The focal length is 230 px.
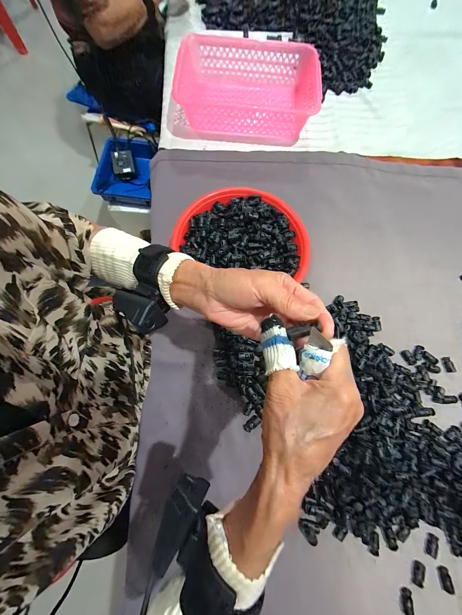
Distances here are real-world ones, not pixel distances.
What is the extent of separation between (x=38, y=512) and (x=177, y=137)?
0.676m

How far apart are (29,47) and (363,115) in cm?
213.8

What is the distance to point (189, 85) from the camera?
550 mm

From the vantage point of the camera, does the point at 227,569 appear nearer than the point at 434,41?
Yes

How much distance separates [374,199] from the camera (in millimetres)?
497

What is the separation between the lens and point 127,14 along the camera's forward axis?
0.626 metres

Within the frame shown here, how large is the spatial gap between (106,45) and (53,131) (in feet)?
3.933

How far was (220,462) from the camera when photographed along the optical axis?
14.15 inches

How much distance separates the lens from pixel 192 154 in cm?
51.7

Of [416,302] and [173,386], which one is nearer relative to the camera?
[173,386]

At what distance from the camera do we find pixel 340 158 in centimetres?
52.9

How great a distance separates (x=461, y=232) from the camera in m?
0.501

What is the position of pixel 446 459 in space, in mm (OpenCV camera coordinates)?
(339, 240, 362)

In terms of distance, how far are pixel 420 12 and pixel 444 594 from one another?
1.514 metres

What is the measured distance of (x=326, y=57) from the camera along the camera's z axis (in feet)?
1.922

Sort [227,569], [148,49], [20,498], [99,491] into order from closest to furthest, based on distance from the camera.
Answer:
[227,569]
[20,498]
[99,491]
[148,49]

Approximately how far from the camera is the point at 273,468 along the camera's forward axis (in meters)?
0.157

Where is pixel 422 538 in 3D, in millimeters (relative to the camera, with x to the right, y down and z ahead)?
(288, 347, 346)

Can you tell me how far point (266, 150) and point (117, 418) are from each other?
61.1 centimetres

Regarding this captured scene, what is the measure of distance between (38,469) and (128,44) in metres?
0.998

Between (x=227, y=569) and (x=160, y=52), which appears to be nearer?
(x=227, y=569)

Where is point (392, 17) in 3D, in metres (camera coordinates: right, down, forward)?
(0.545, -0.979, 0.775)

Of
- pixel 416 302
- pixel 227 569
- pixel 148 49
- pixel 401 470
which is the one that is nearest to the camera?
pixel 227 569
